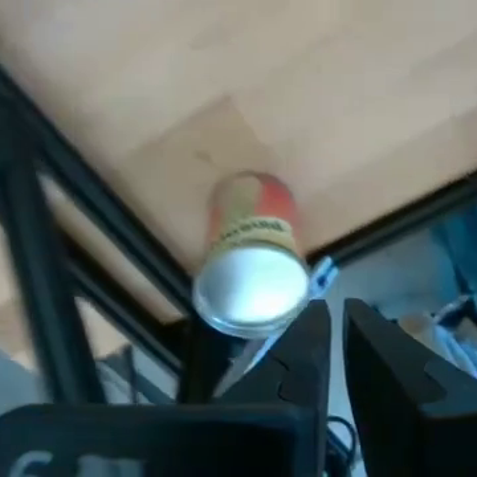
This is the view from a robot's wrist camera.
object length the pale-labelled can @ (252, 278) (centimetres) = 11.6
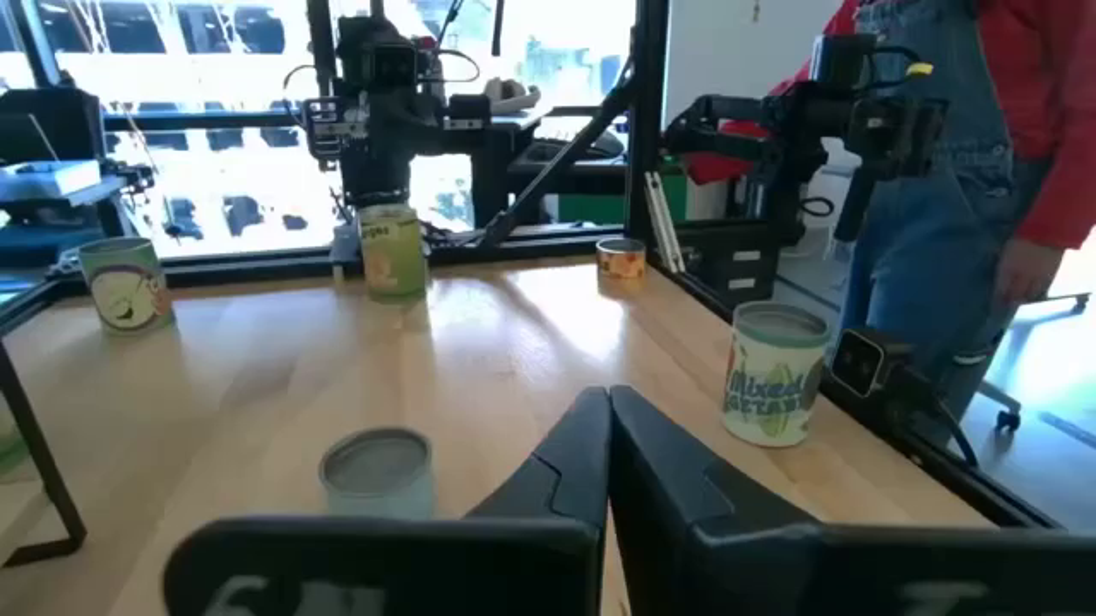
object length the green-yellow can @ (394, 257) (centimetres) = 10.6
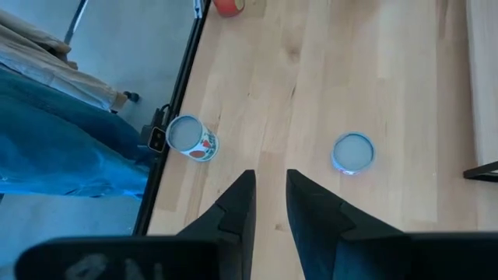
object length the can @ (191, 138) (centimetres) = 10.1
